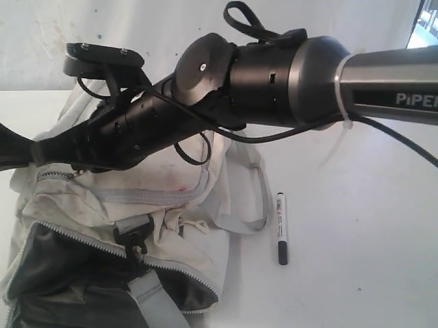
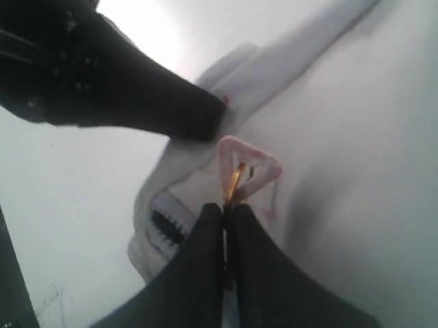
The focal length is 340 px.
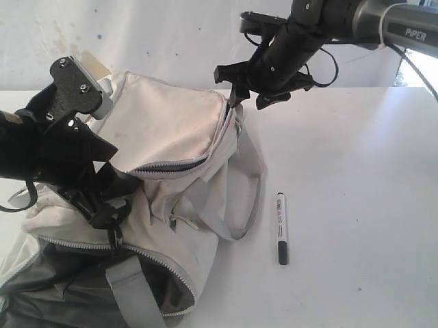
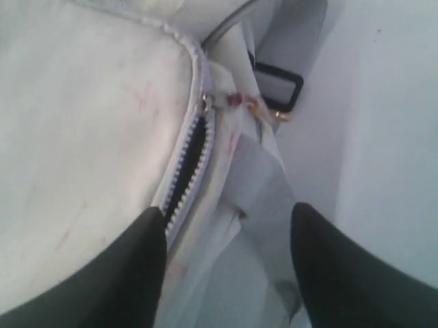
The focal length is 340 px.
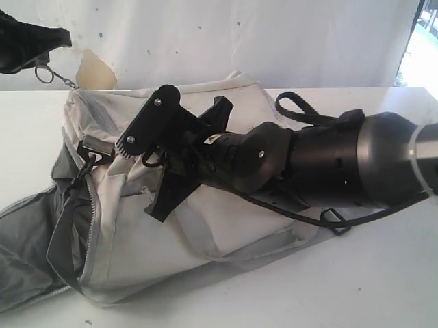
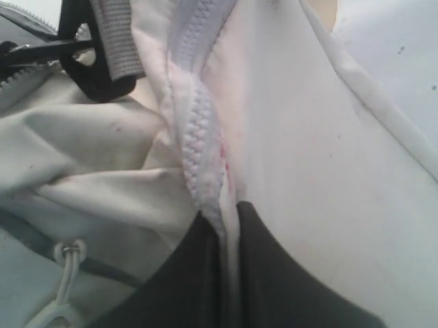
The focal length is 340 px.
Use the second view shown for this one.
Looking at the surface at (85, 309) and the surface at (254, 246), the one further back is the surface at (85, 309).
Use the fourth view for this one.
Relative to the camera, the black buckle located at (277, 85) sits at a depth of 25 cm.
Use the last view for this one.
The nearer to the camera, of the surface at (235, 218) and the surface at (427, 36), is the surface at (235, 218).
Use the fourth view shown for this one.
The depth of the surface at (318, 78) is 25 cm.
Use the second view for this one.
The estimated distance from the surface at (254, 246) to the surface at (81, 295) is 35 cm.
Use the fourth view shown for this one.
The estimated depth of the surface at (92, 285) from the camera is 7 cm.
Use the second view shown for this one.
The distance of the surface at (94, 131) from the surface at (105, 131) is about 2 cm.
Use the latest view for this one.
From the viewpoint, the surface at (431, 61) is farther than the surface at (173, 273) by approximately 38 cm.
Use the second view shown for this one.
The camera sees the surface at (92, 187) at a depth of 44 cm.
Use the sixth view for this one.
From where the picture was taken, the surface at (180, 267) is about 8 cm away.
